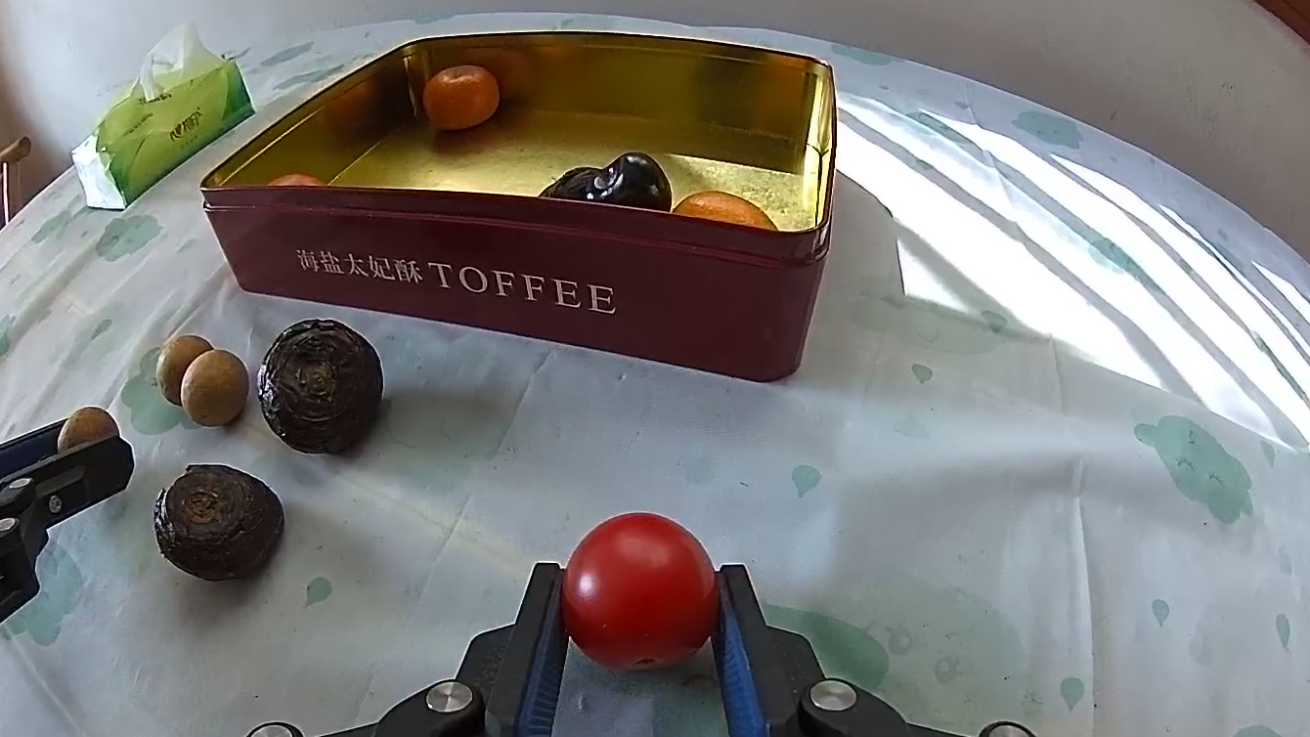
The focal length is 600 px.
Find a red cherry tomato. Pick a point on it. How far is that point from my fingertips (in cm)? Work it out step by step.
Where the fingertips would meet: at (644, 595), depth ~ 12.9 cm
Red cherry tomato: at (638, 596), depth ~ 10.2 cm
Ahead = object depth - fingertip depth = 10.2 - 12.9 = -2.7 cm
Right of the fingertips ~ -0.1 cm
Down from the fingertips ~ -0.7 cm
Straight-line distance = sqrt(ahead**2 + right**2 + down**2) = sqrt((-2.7)**2 + (-0.1)**2 + (-0.7)**2) = 2.8 cm
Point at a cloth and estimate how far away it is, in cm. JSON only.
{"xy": [1083, 468], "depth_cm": 15.5}
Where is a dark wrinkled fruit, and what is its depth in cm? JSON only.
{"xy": [318, 385], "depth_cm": 15.0}
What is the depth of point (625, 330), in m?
0.176
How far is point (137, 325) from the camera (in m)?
0.202
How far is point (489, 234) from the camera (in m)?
0.161
